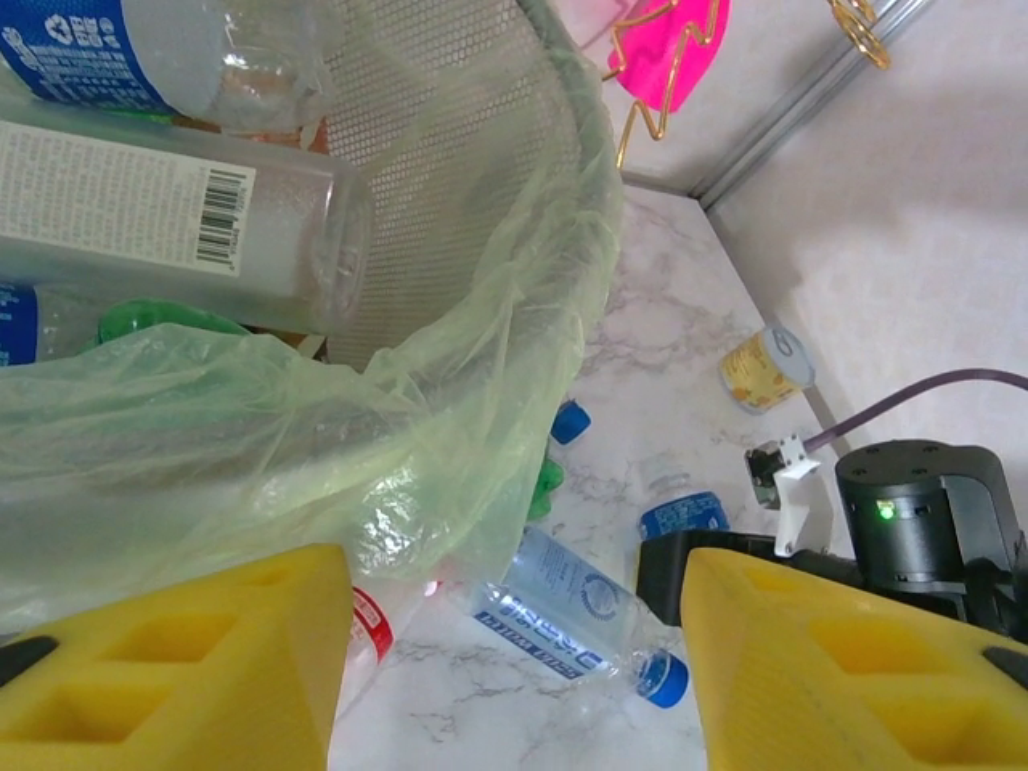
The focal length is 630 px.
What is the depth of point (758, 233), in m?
0.85
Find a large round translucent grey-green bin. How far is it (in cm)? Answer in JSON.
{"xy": [493, 180], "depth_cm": 21.2}
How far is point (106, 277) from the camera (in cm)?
19.1
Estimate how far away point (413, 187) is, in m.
0.26
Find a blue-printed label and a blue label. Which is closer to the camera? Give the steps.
Blue-printed label: at (694, 513), depth ≈ 47.7 cm
Blue label: at (66, 47), depth ≈ 17.9 cm
Compare the depths: 17.9 < 47.7
Closer: blue label
